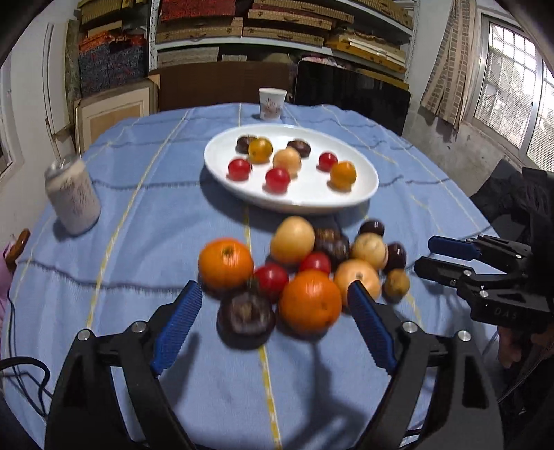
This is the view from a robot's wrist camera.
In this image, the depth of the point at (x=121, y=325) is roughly 131 mm.
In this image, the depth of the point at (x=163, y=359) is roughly 61 mm.
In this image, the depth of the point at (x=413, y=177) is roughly 383 mm.
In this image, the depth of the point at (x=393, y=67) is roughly 1095 mm.
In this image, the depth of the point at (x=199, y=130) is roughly 427 mm.
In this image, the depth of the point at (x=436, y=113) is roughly 1043 mm.
